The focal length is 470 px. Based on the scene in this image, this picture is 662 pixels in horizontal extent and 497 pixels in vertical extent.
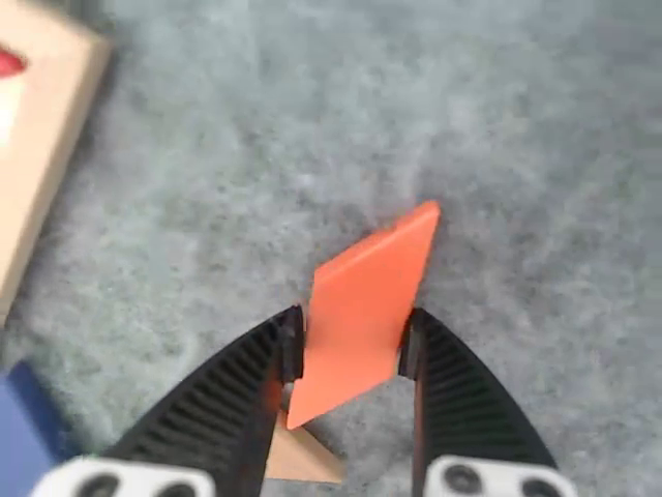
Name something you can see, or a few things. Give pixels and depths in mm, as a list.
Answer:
- orange parallelogram [374,272]: 110 mm

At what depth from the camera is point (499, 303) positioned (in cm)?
12.1

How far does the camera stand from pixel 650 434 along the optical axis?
13.7cm

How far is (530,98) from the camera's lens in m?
0.101

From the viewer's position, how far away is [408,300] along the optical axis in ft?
0.371

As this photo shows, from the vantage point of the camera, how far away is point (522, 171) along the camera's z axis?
0.351ft

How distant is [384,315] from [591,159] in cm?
5.9

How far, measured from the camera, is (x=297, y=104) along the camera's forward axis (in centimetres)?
10.2

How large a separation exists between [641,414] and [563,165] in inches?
3.18

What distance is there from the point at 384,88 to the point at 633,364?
0.100 metres

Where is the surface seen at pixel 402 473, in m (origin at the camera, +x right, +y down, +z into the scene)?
(0.024, 0.071, 0.145)

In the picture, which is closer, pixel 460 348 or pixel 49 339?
pixel 460 348

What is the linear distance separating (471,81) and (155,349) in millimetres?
104

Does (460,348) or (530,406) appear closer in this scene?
(460,348)

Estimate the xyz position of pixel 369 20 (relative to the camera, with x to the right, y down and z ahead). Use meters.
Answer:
(0.009, -0.045, 0.095)

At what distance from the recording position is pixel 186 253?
0.383ft

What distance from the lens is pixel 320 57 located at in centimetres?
9.8
